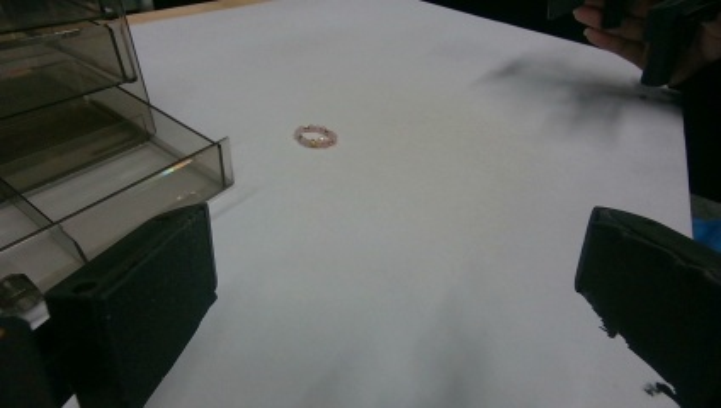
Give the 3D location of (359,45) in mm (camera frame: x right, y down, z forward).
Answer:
(-1, -178, 411)

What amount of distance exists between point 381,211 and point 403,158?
58 millimetres

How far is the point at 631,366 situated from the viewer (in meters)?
0.155

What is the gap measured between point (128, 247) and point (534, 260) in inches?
7.36

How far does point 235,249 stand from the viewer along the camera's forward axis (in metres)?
0.178

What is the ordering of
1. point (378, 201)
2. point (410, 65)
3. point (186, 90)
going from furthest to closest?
point (410, 65), point (186, 90), point (378, 201)

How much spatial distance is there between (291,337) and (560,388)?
10.8 cm

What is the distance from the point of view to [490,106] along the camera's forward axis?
33.1cm

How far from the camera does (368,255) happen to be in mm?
184

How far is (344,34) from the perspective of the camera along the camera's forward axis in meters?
0.431

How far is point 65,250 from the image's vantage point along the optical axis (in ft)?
0.460

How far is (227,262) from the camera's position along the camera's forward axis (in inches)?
6.74

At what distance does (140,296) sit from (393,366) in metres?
0.106

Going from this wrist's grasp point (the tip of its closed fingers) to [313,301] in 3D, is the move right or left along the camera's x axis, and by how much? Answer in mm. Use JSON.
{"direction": "left", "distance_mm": 30}

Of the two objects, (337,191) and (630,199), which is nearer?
(337,191)

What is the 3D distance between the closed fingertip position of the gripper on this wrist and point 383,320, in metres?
0.061

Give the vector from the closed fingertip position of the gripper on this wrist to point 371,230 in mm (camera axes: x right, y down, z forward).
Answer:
(-4, 6, 84)

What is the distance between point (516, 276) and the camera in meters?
0.185

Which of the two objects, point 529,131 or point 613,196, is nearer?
point 613,196

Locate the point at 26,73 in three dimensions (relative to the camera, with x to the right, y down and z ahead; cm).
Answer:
(-15.3, -6.0, 16.8)

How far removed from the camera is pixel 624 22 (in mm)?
351

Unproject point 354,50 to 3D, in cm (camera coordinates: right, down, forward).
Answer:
(-0.7, -16.6, 39.7)

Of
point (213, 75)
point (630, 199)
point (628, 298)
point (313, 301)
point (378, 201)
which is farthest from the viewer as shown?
point (213, 75)

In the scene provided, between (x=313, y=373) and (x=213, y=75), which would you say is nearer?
(x=313, y=373)

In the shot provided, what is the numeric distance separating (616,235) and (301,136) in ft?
0.710

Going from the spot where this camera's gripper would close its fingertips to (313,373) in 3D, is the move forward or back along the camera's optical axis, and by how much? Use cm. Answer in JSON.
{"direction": "forward", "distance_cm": 2.4}

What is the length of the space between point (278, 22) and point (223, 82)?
0.171m
